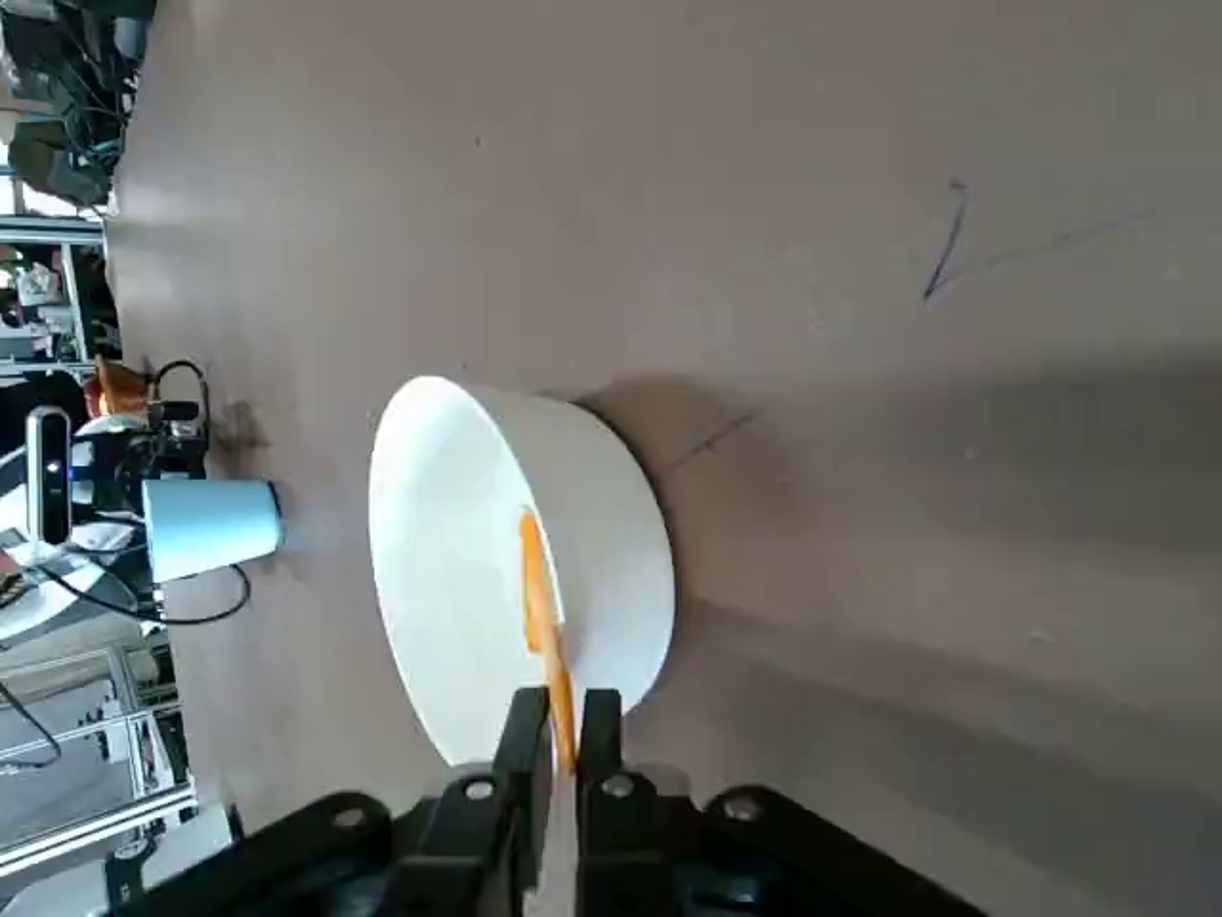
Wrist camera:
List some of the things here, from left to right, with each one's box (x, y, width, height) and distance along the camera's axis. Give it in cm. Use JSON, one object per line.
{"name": "light blue cup", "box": [143, 480, 140, 103], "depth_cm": 51.3}
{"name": "white bowl", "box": [369, 376, 307, 388], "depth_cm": 24.4}

